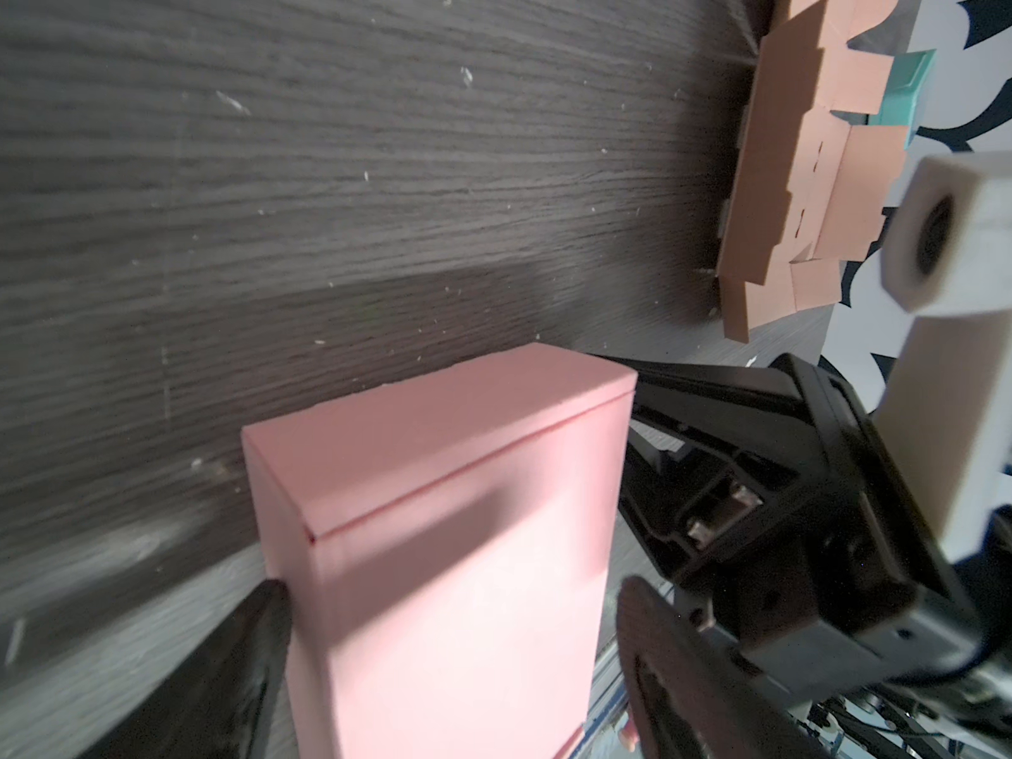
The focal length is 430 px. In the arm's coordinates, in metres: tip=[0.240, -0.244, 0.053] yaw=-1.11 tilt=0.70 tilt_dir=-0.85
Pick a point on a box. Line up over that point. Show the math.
Box: pixel (451, 525)
Spot straight below the gripper: (439, 602)
Error right in the image ≈ 0.003 m
Error up in the image ≈ 0.017 m
Image right, in the arm's axes = (cos(yaw), sin(yaw)) = (cos(-1.11), sin(-1.11)) = (0.445, -0.896)
Image up, in the arm's axes = (-sin(yaw), cos(yaw)) = (0.896, 0.445)
Move = error right × image right + error up × image up = 0.003 × (0.445, -0.896) + 0.017 × (0.896, 0.445) = (0.017, 0.005) m
Target = tip + move = (0.240, -0.244) + (0.017, 0.005) = (0.257, -0.239) m
Distance to move = √(0.017² + 0.005²) = 0.018 m
Lined up already (within 0.02 m)? 0.018 < 0.02, so yes
